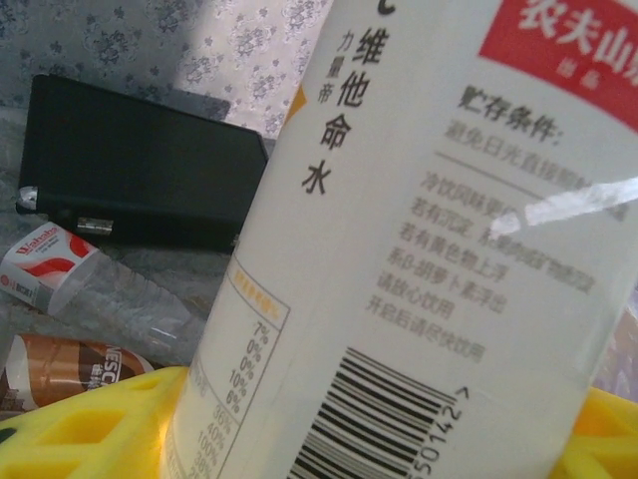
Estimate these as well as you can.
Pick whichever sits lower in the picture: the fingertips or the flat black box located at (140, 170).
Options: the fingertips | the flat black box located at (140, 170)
the fingertips
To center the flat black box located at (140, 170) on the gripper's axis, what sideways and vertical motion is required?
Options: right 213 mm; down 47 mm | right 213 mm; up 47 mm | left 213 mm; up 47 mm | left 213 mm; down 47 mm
left 213 mm; down 47 mm
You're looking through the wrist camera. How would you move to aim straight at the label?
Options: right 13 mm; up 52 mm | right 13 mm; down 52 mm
right 13 mm; up 52 mm
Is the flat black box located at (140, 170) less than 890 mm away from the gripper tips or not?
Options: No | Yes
Yes
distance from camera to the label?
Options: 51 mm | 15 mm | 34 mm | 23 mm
51 mm
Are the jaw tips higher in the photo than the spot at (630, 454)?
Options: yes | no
yes
